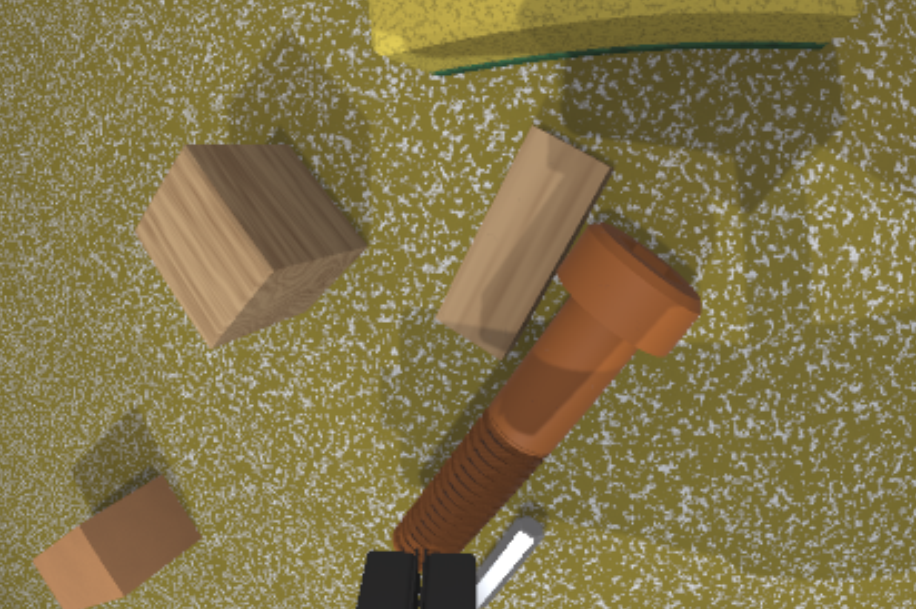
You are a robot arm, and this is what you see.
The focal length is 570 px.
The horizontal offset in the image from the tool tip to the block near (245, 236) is 4.1 cm to the left.
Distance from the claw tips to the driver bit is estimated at 6.0 cm.
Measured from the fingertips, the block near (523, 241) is 7.6 cm away.
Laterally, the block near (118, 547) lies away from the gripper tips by 13.4 cm to the left.
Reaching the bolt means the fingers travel 2.8 cm to the right, 2.9 cm up and 2.7 cm forward.
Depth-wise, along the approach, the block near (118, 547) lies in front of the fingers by 6.7 cm.
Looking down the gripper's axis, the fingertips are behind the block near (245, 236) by 3.7 cm.
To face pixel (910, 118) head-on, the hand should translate 11.3 cm to the right and 9.7 cm up.
